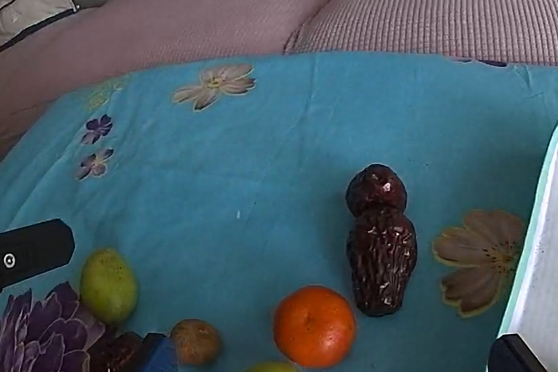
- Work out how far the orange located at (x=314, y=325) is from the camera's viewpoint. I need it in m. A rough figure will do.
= 0.18
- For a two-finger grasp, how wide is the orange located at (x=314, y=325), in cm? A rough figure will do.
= 4
